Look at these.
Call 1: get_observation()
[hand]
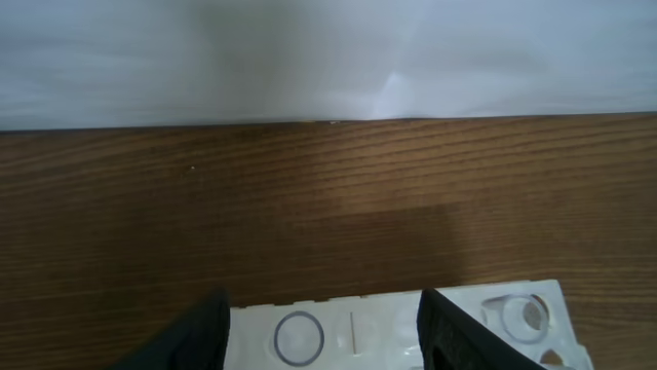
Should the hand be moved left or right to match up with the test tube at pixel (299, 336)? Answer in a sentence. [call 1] The answer is left.
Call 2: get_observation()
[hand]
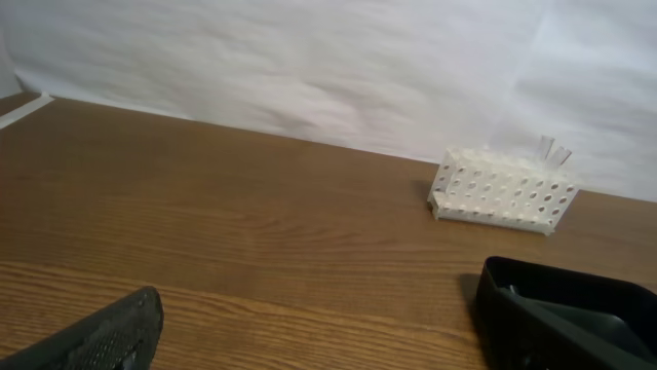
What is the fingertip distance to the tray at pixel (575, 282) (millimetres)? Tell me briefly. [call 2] Estimated at 373 mm.
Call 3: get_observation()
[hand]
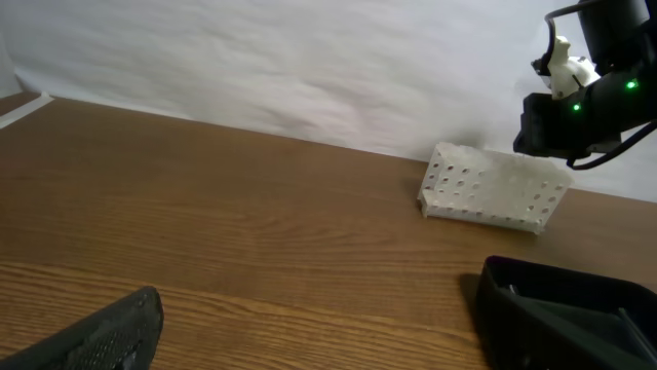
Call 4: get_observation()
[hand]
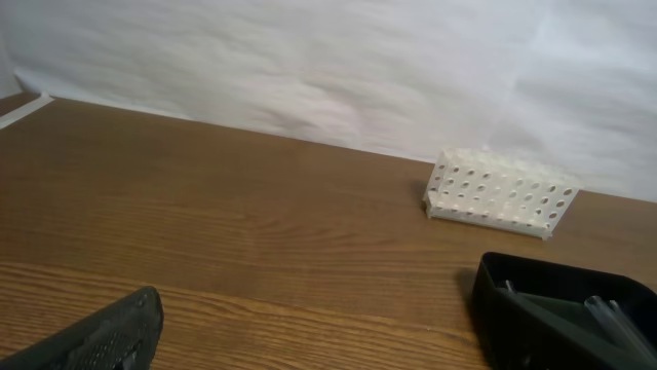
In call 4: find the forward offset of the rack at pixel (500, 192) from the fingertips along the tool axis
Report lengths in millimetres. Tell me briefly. 353 mm in the pointing direction.
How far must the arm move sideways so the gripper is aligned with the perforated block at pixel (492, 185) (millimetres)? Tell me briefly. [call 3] Maybe 214 mm right.
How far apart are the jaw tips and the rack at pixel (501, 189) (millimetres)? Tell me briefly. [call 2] About 442 mm.
